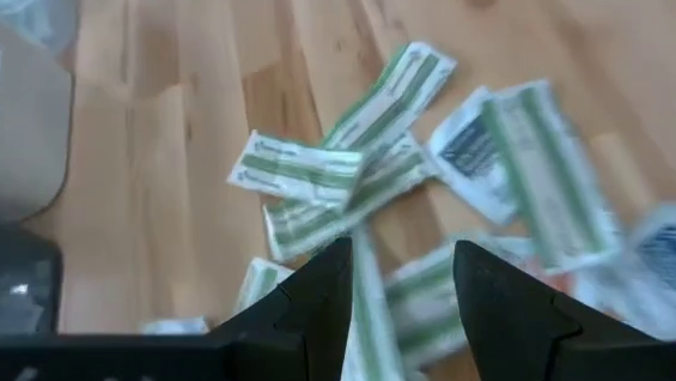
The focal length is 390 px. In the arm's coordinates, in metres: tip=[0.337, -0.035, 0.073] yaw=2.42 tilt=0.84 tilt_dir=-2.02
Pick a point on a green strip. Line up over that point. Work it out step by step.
Green strip: pixel (562, 169)
Where the gripper would land: (443, 303)
Error right in the picture ≈ 0.057 m
Error up in the picture ≈ 0.054 m
Picture right, in the arm's axes = (cos(yaw), sin(yaw)) = (cos(2.42), sin(2.42)) = (-0.751, 0.661)
Picture up, in the arm's axes = (-sin(yaw), cos(yaw)) = (-0.661, -0.751)
Move = error right · picture right + error up · picture up = 0.057 · (-0.751, 0.661) + 0.054 · (-0.661, -0.751) = (-0.079, -0.003) m
Target = tip + move = (0.337, -0.035) + (-0.079, -0.003) = (0.258, -0.038) m
Distance to move = √((-0.079)² + (-0.003)²) = 0.079 m
Lined up before the move (within 0.02 m)? 0.079 ≥ 0.02, so no
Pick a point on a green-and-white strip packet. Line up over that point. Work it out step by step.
Green-and-white strip packet: pixel (566, 211)
Where the gripper would land: (443, 303)
Error right in the picture ≈ 0.055 m
Error up in the picture ≈ 0.035 m
Picture right, in the arm's axes = (cos(yaw), sin(yaw)) = (cos(2.42), sin(2.42)) = (-0.751, 0.661)
Picture up, in the arm's axes = (-sin(yaw), cos(yaw)) = (-0.661, -0.751)
Move = error right · picture right + error up · picture up = 0.055 · (-0.751, 0.661) + 0.035 · (-0.661, -0.751) = (-0.064, 0.010) m
Target = tip + move = (0.337, -0.035) + (-0.064, 0.010) = (0.273, -0.025) m
Distance to move = √((-0.064)² + 0.010²) = 0.065 m
Lined up before the move (within 0.02 m)? 0.065 ≥ 0.02, so no
